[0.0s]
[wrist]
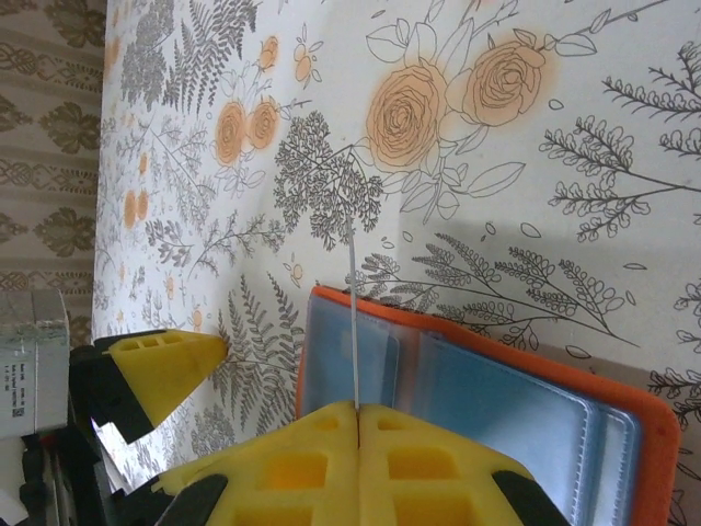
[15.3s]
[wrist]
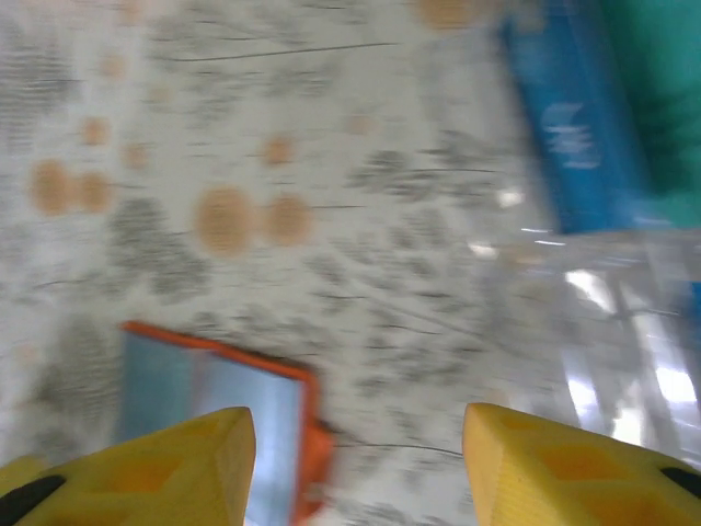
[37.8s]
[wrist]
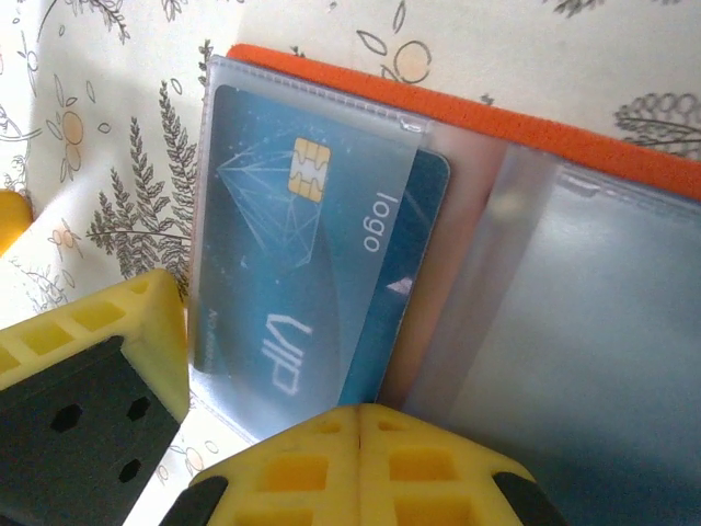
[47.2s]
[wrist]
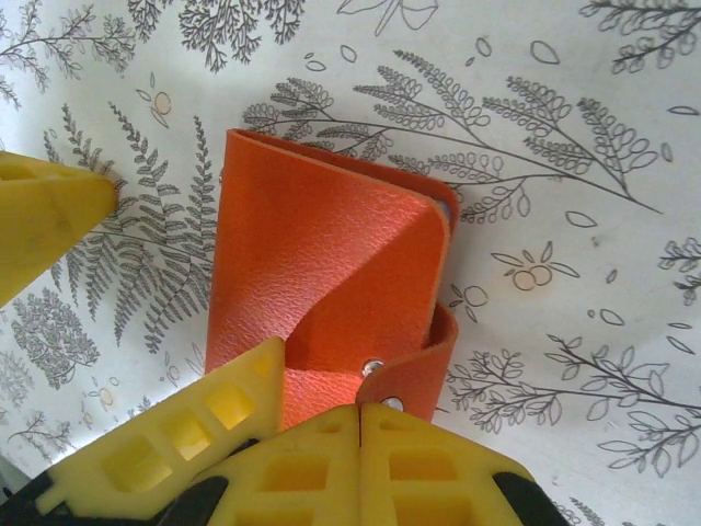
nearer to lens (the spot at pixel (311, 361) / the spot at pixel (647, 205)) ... The spot at pixel (647, 205).
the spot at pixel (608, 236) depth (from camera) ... 9.4 cm.
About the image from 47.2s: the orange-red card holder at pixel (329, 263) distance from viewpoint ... 11.1 cm.
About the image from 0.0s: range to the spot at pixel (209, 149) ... 29.4 cm.
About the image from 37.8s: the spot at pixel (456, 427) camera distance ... 8.6 cm.
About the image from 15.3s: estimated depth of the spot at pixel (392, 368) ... 22.2 cm.
